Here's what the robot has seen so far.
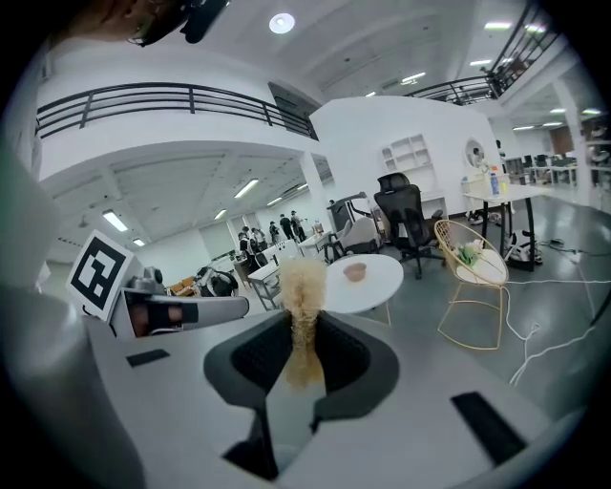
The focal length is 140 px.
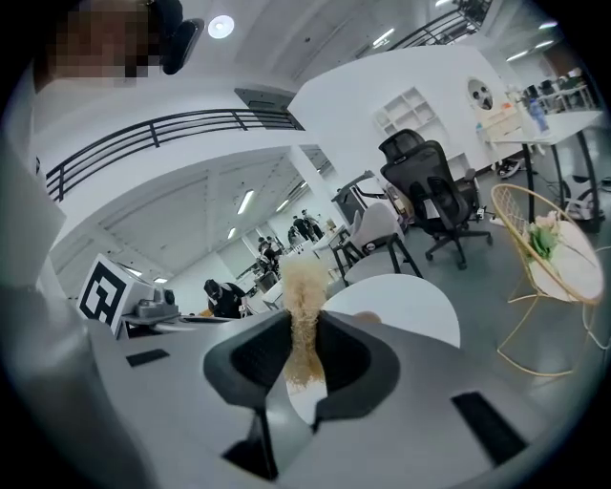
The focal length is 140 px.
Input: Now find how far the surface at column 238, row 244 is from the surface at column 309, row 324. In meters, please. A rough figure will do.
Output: 6.4 m
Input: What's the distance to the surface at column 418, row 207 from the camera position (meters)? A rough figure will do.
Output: 1.0 m
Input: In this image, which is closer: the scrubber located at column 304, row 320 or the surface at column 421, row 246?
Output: The scrubber located at column 304, row 320
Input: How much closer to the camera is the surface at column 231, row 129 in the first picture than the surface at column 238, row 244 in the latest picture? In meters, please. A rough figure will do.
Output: 4.2 m
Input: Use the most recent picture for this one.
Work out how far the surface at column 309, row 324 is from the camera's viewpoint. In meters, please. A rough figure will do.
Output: 0.1 m
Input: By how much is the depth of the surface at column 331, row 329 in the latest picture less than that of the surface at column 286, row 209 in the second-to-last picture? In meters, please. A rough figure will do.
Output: 5.8 m
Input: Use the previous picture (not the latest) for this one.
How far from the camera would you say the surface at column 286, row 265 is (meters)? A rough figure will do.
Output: 0.1 m
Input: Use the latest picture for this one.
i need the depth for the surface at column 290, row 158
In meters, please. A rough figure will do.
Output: 2.7 m
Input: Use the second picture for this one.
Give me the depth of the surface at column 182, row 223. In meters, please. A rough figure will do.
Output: 2.7 m
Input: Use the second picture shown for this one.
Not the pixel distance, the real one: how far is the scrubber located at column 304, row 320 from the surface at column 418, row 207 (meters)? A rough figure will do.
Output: 1.3 m
